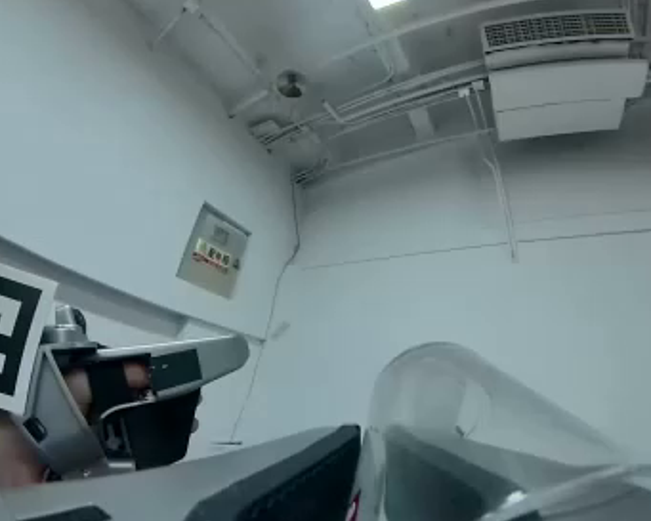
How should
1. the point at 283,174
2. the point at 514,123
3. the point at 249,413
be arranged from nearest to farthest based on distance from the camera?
1. the point at 514,123
2. the point at 249,413
3. the point at 283,174

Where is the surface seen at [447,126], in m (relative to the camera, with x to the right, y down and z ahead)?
(0.996, -1.149, 2.196)

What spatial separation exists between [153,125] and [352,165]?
1668mm

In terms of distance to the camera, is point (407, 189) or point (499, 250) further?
point (407, 189)

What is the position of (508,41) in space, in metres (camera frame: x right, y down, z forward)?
(0.940, -1.229, 1.182)

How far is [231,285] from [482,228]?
1.783 metres

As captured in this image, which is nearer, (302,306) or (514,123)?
(514,123)

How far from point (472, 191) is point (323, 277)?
4.301ft

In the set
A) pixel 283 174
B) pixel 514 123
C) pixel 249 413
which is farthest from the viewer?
pixel 283 174

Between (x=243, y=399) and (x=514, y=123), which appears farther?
(x=243, y=399)

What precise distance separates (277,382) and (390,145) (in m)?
2.220

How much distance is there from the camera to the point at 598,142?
1.469 m

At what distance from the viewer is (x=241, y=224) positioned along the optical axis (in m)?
2.208

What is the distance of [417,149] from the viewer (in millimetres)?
2330

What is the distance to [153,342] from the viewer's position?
1601 mm

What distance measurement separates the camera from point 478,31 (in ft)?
5.189

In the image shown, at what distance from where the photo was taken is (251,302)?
7.113 feet

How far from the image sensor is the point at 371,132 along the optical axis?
2.517m

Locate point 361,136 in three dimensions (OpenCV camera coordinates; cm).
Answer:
(31.6, -115.5, 257.0)

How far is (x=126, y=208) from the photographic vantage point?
153.6 cm

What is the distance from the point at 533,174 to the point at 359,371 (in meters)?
1.824

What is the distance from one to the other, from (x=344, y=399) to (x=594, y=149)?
8.171 feet

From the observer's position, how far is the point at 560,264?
1.344 meters
